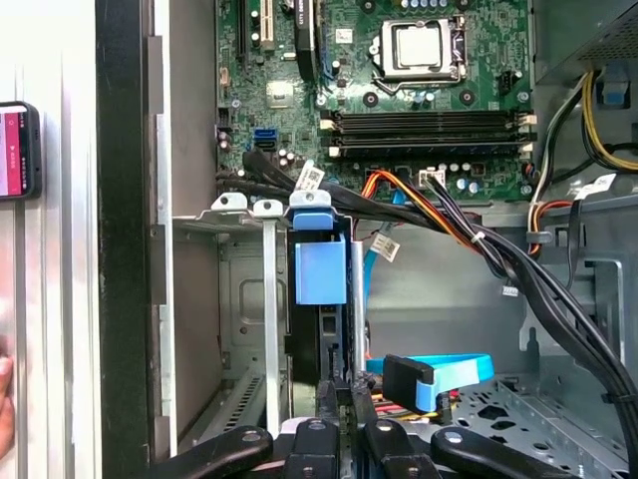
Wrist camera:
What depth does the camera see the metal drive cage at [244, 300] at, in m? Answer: 0.319 m
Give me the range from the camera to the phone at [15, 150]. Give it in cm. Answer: 31.4 cm
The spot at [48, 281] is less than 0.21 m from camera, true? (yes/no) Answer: No
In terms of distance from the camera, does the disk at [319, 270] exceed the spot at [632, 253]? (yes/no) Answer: No
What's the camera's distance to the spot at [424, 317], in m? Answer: 0.321 m
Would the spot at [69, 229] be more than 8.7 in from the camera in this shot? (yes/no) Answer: Yes
